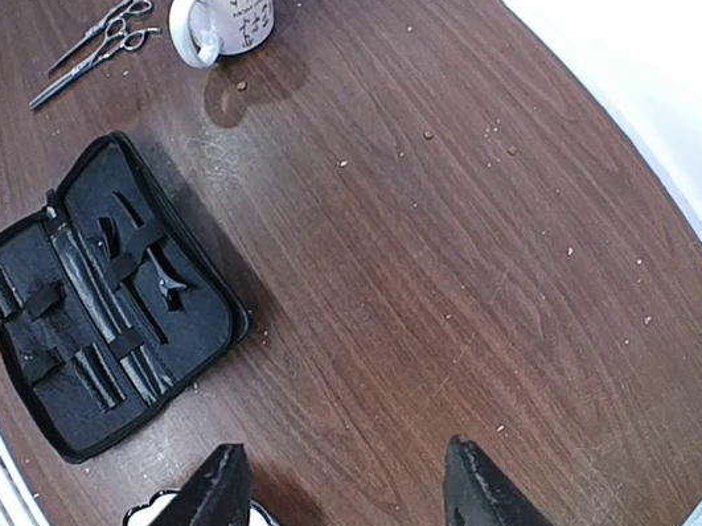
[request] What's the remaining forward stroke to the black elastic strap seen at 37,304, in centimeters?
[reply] Something like 20.6 cm.
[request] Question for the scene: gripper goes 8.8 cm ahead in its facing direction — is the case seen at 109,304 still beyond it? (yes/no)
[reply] Yes
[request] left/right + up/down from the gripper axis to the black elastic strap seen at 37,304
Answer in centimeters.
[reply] In the gripper's own frame, pointing the fingers straight at the black elastic strap seen at 37,304 calls for a shift of 26.4 cm to the left and 10.5 cm down.
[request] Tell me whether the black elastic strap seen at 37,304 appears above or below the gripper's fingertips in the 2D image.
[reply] In the 2D image, the black elastic strap seen at 37,304 is above the gripper's fingertips.
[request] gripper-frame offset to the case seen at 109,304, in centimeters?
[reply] Measured from the fingertips in the gripper's frame, the case seen at 109,304 lies 19.5 cm to the left, 10.9 cm down and 22.0 cm forward.
